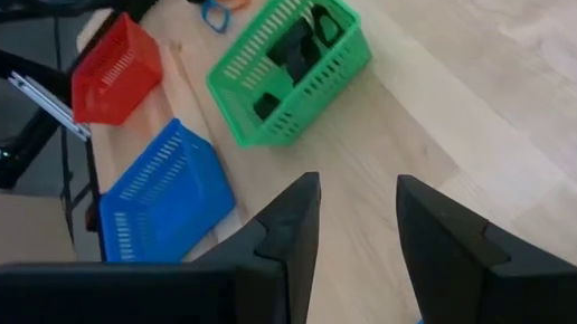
Measured along the approach axis, the fingertips are short of the green basket near (x=291, y=55) by 25.3 cm.
To line the gripper up with the green basket near (x=291, y=55), it needs to move 4.5 cm to the left.
